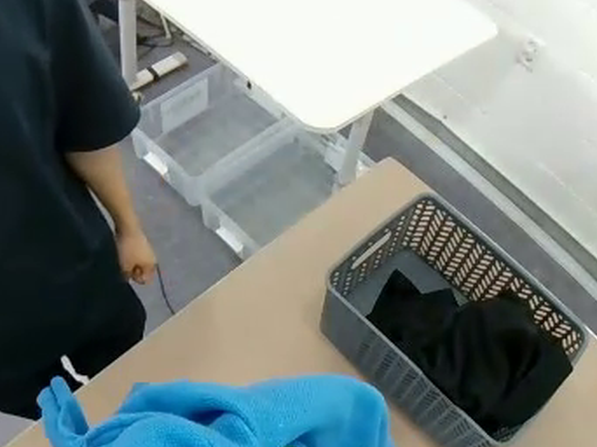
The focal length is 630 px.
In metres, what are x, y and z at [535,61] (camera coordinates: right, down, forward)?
(0.737, -0.518, 1.848)

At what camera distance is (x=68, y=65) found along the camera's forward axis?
0.622 metres

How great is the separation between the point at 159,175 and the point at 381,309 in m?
1.353

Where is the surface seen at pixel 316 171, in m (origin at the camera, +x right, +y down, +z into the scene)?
(0.063, -0.177, 2.158)

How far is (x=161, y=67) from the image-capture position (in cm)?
225.6

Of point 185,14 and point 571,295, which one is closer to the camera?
point 185,14

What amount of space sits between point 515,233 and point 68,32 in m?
1.843

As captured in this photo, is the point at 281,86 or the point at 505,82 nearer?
the point at 281,86

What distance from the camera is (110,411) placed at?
754 millimetres

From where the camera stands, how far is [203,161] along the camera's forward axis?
205.7 centimetres

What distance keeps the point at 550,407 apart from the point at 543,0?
52.05 inches

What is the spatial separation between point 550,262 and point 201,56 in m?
1.473

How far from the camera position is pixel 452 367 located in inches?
27.47

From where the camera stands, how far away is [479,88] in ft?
6.823

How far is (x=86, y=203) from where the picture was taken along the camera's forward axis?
30.65 inches

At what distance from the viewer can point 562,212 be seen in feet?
6.776

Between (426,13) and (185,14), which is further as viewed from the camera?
(426,13)

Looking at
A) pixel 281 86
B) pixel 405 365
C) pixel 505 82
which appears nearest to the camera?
pixel 405 365

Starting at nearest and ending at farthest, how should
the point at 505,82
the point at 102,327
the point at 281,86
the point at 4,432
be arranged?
the point at 102,327
the point at 281,86
the point at 4,432
the point at 505,82

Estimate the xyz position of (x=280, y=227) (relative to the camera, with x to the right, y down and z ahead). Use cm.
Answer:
(-5.8, 1.3, 200.1)

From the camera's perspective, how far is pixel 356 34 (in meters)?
1.250

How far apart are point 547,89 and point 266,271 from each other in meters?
1.370

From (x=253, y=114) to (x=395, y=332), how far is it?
1.535m
